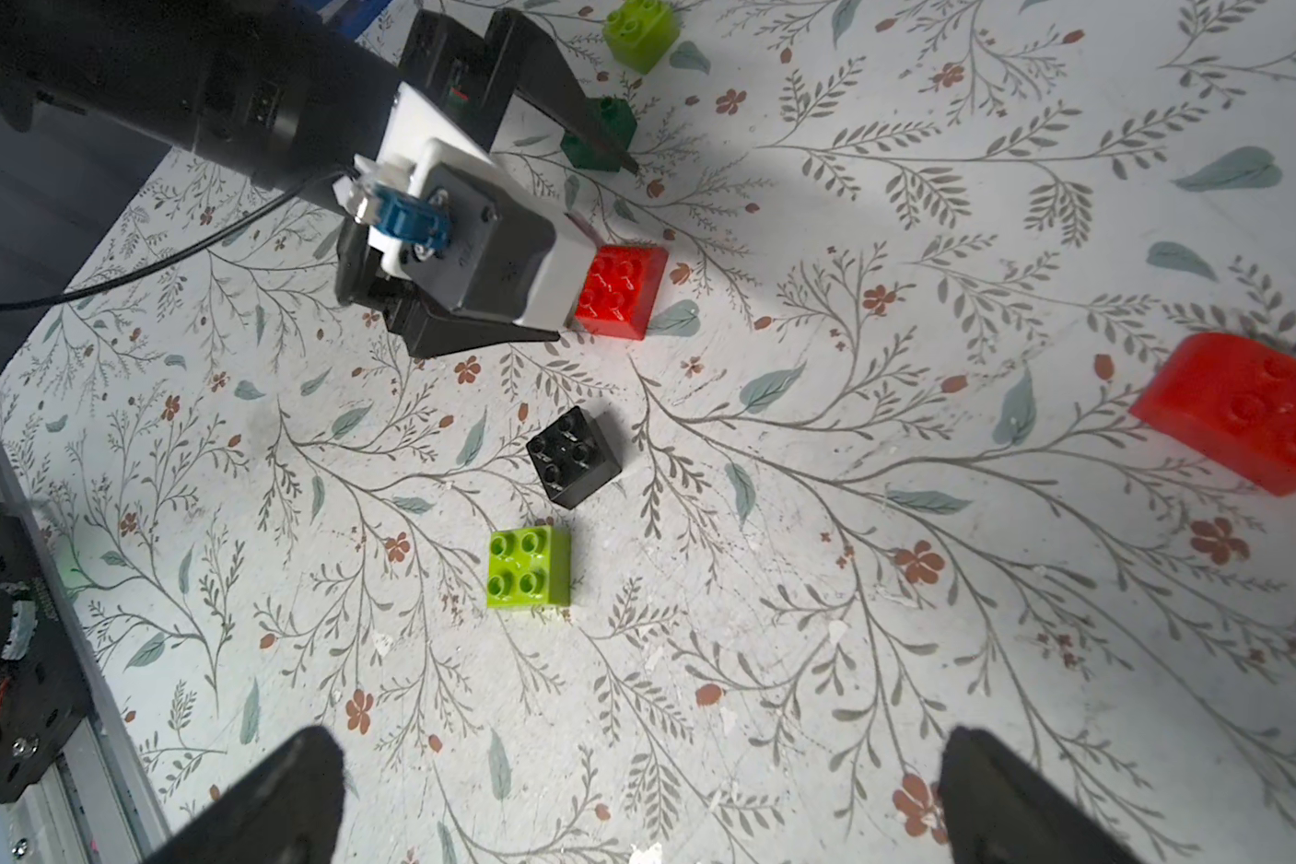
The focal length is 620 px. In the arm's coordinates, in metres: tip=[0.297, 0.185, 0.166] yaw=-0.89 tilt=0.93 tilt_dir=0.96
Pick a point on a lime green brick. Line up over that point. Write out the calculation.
Lime green brick: at (531, 552)
Going straight down, the gripper lands at: (797, 733)
Error right in the image ≈ -0.105 m
Error up in the image ≈ 0.066 m
Image right, in the arm's axes = (cos(yaw), sin(yaw)) = (cos(-0.89), sin(-0.89)) = (0.629, -0.777)
Image up, in the arm's axes = (-sin(yaw), cos(yaw)) = (0.777, 0.629)
Move = error right · image right + error up · image up = -0.105 · (0.629, -0.777) + 0.066 · (0.777, 0.629) = (-0.015, 0.123) m
Target = tip + move = (0.297, 0.185) + (-0.015, 0.123) = (0.282, 0.308) m
Length of the move = √((-0.015)² + 0.123²) = 0.124 m
Lined up before the move (within 0.02 m)? 0.124 ≥ 0.02, so no
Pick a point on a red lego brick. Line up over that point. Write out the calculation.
Red lego brick: at (1249, 406)
Going straight down, the gripper lands at: (797, 733)
Error right in the image ≈ 0.153 m
Error up in the image ≈ 0.090 m
Image right, in the arm's axes = (cos(yaw), sin(yaw)) = (cos(-0.89), sin(-0.89)) = (0.629, -0.777)
Image up, in the arm's axes = (-sin(yaw), cos(yaw)) = (0.777, 0.629)
Move = error right · image right + error up · image up = 0.153 · (0.629, -0.777) + 0.090 · (0.777, 0.629) = (0.166, -0.062) m
Target = tip + move = (0.297, 0.185) + (0.166, -0.062) = (0.463, 0.123) m
Length of the move = √(0.166² + (-0.062)²) = 0.177 m
Lined up before the move (within 0.02 m)? 0.177 ≥ 0.02, so no
